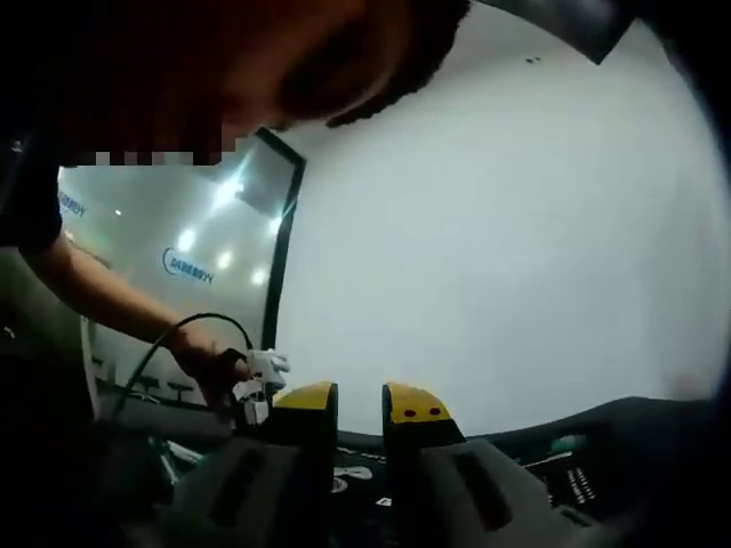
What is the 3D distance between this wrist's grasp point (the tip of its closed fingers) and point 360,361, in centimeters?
65.2

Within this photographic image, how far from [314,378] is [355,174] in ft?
3.047

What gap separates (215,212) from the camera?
935 millimetres

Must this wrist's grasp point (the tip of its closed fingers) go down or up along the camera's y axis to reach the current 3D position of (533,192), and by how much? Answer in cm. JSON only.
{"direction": "up", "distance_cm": 30.1}

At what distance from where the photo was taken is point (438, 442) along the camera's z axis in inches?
2.39

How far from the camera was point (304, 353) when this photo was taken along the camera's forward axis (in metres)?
0.892

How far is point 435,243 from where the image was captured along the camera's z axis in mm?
729

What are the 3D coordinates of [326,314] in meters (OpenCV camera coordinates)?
(-0.142, 0.158, 0.896)

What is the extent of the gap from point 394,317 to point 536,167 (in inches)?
27.09

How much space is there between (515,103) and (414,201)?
68.7 centimetres

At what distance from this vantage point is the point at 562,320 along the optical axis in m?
0.435

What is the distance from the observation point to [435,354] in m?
0.609

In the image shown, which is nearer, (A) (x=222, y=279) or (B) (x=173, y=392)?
(B) (x=173, y=392)

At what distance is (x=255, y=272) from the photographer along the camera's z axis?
41.96 inches

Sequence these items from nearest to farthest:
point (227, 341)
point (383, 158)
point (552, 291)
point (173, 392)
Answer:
1. point (552, 291)
2. point (173, 392)
3. point (227, 341)
4. point (383, 158)

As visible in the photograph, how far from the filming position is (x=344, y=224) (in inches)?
40.08

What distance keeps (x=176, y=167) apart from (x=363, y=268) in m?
0.981

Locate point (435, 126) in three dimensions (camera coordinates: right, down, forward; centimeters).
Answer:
(32.5, -66.3, 91.1)

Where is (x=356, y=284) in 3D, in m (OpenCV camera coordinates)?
(-0.024, 0.043, 0.858)

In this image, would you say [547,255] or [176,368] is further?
[176,368]

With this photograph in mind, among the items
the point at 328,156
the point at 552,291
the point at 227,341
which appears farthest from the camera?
the point at 328,156

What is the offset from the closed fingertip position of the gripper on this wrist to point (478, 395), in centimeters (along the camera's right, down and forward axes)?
(27.5, 25.3, 37.3)

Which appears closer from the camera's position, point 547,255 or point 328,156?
point 547,255

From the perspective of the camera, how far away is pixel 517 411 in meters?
0.423

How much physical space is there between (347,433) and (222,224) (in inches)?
38.73

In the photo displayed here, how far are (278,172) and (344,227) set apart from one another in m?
0.706

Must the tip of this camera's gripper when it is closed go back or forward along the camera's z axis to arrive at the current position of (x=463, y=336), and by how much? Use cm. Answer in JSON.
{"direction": "forward", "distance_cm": 45.6}
